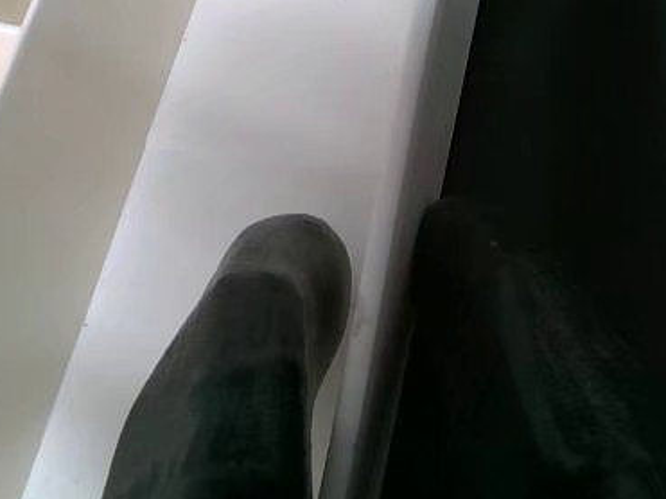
(1) which is deeper the spot at pixel <234, 288> or the spot at pixel <320, 42>
Solution: the spot at pixel <320, 42>
(2) What's the length of the vector from the spot at pixel <234, 288> to the spot at pixel <320, 42>? No need to be exact.
Solution: roughly 9 centimeters
(3) Distance of the spot at pixel <178, 399> from the lens? No need to be exact.
Solution: roughly 6 centimeters
(4) Can you tell how far the spot at pixel <87, 322> is from the camera? No need to be exact.
Solution: roughly 14 centimeters
